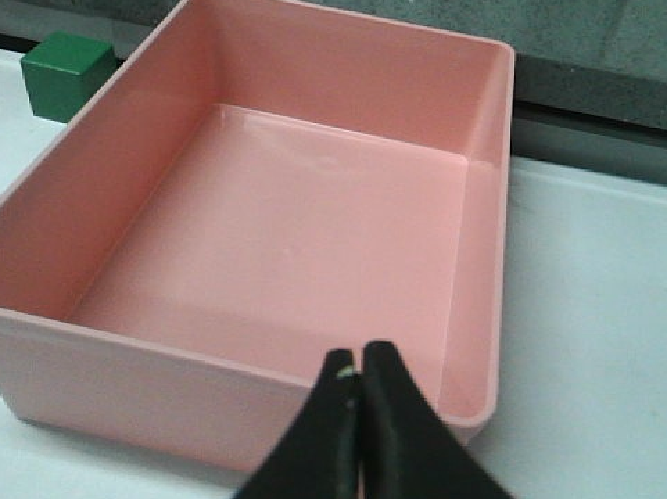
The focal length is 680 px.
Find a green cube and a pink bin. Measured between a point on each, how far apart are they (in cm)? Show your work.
Green cube: at (65, 68), depth ~ 50.0 cm
Pink bin: at (275, 193), depth ~ 49.5 cm
Offset in the image plane ~ 17.7 cm
Depth offset = 50.0 - 49.5 = 0.5 cm
Straight-line distance = sqrt(offset in the image plane**2 + depth offset**2) = sqrt(17.7**2 + 0.5**2) = 17.7 cm
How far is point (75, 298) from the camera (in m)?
0.40
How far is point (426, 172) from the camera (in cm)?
53.6
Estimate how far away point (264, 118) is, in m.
0.56
